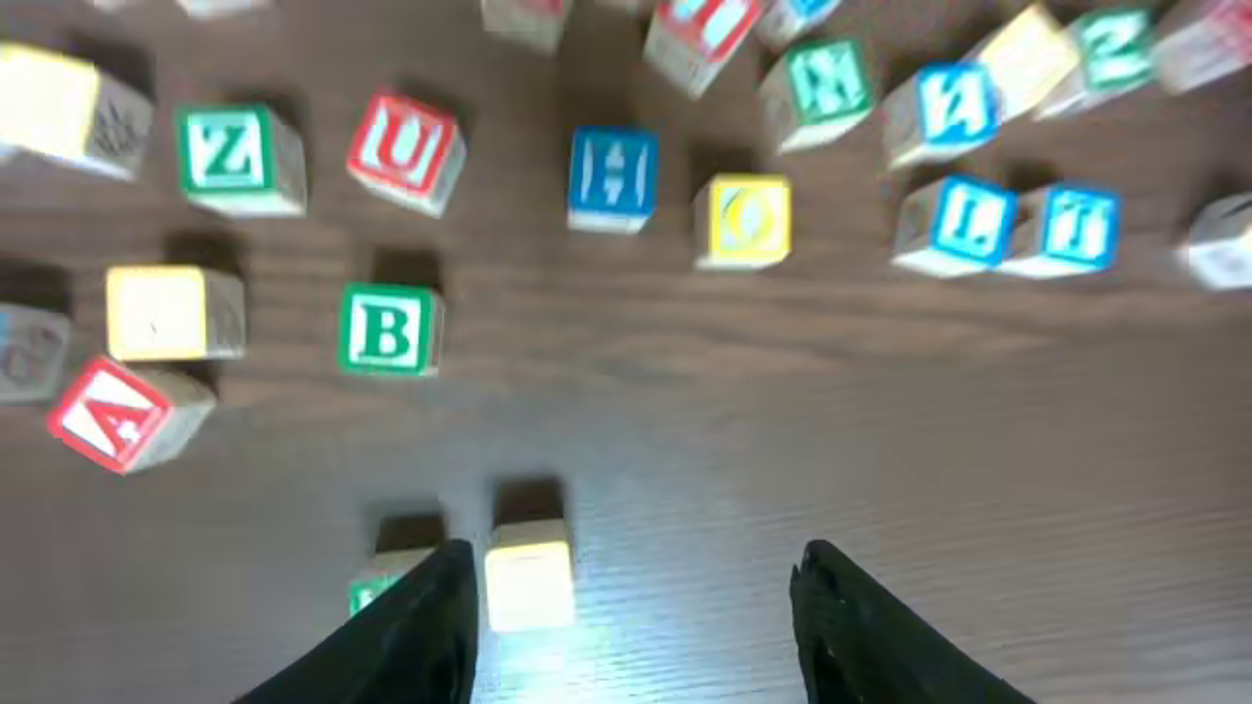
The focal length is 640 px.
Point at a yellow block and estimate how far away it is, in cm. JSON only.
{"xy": [49, 81], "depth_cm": 20.6}
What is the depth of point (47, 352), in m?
0.23
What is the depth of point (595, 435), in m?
0.26
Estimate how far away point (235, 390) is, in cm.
24.3
